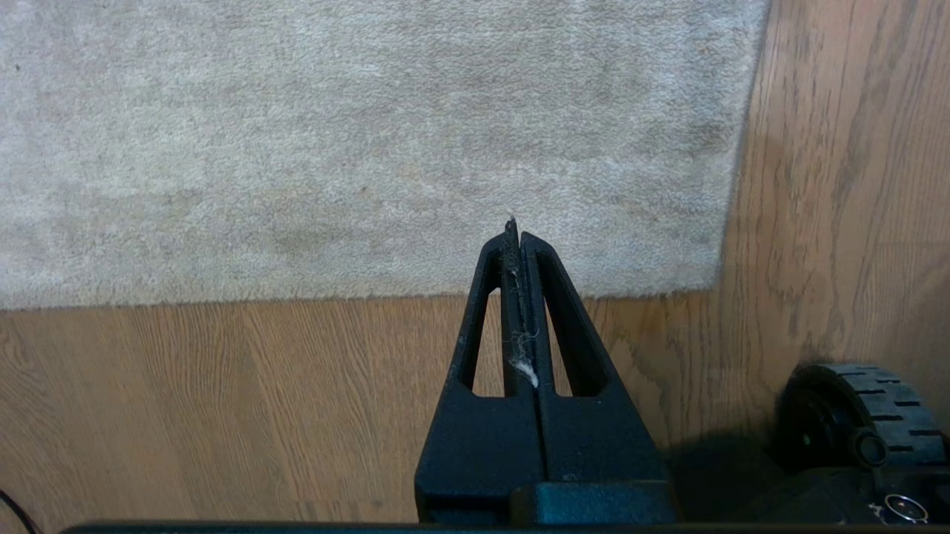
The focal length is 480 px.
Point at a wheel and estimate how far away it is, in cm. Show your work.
Pixel: (849, 405)
Edge pixels: (777, 419), (928, 412)
Size in the image = √((928 − 777)² + (419 − 412)²) = 151 px
Real size ≈ 13.8 cm
Distance from the camera = focal length × real size ÷ size in the image = 480 × 13.8 ÷ 151 = 43.9 cm
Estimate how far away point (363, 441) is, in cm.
57.4
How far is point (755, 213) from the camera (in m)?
0.458
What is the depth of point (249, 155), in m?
0.444
